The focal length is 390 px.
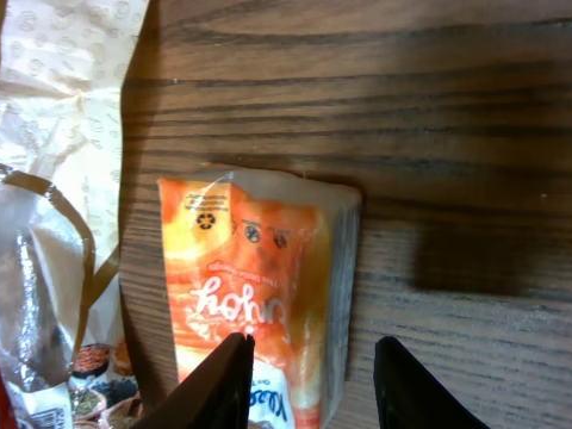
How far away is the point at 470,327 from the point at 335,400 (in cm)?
4.8

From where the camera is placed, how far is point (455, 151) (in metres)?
0.091

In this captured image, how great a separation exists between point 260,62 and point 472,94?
5.7 centimetres

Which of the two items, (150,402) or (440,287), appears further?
(150,402)

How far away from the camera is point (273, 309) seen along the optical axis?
100 millimetres

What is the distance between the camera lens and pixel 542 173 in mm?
84

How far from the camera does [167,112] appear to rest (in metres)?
0.129

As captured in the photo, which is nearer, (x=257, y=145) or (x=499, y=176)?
(x=499, y=176)

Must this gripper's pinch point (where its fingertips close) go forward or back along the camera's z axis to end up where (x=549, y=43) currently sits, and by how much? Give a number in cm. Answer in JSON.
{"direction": "back", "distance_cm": 1.8}

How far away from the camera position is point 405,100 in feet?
0.305

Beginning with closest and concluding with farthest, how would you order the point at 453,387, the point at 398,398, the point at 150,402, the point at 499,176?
1. the point at 398,398
2. the point at 499,176
3. the point at 453,387
4. the point at 150,402

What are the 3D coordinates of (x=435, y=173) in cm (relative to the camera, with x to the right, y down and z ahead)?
(3.8, -1.0, 9.5)

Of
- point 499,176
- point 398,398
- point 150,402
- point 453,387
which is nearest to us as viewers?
point 398,398

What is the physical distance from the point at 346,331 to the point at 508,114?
0.242 feet

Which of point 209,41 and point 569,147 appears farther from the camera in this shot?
point 209,41

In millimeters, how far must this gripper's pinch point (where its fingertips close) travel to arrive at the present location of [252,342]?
18

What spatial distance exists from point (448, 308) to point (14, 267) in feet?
0.491

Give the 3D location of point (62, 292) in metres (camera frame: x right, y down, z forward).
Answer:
(-0.085, 0.030, 0.154)

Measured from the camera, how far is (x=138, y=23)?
0.377ft

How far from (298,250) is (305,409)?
4.8 centimetres

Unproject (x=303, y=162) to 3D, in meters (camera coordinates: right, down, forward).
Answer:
(0.005, -0.015, 0.112)

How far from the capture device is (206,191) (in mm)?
102

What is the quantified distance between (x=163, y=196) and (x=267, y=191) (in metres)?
0.030

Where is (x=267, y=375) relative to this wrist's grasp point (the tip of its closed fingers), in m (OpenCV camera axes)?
(-0.012, 0.011, 0.014)

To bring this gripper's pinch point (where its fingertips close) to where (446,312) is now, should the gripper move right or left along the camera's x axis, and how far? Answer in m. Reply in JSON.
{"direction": "right", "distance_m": 0.038}

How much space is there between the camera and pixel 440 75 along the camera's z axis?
0.088 metres

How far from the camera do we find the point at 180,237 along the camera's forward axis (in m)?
0.108
